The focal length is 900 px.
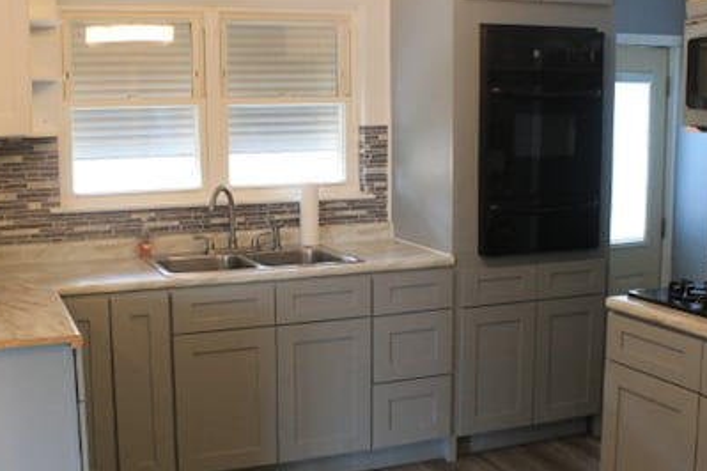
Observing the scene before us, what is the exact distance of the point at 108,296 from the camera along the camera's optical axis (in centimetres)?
329

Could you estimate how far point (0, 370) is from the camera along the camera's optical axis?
248 centimetres

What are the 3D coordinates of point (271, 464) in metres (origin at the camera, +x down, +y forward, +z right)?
(0.92, 3.63, -0.33)

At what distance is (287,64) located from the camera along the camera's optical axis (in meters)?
4.14

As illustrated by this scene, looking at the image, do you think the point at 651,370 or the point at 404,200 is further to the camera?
the point at 404,200

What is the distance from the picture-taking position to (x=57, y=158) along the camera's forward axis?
373 centimetres

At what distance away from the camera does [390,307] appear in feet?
12.3

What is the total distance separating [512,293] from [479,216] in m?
0.37

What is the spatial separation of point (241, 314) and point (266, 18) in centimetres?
141

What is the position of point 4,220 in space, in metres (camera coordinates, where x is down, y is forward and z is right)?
(-0.06, 3.67, -1.44)

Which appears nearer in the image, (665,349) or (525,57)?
(665,349)

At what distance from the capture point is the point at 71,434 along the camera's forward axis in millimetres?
2590

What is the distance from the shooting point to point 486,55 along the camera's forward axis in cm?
372

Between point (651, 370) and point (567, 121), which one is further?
point (567, 121)

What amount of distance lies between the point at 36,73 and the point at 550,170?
7.08 feet

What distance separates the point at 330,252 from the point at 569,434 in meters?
1.40

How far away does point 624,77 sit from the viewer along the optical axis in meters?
4.86

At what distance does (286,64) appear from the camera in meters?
4.14

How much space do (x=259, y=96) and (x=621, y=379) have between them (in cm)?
203

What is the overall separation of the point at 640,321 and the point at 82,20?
251 cm

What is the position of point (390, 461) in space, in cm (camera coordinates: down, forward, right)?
(96, 388, 16)
